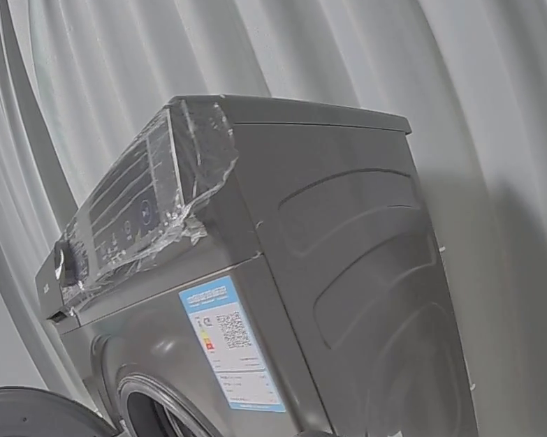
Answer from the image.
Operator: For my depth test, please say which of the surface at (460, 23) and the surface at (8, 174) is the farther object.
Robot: the surface at (8, 174)
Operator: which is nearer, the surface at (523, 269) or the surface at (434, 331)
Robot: the surface at (434, 331)
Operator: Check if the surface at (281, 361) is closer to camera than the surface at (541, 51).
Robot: yes
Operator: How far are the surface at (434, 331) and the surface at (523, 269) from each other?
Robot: around 12.3 inches
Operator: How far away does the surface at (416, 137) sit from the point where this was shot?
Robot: around 26.5 inches
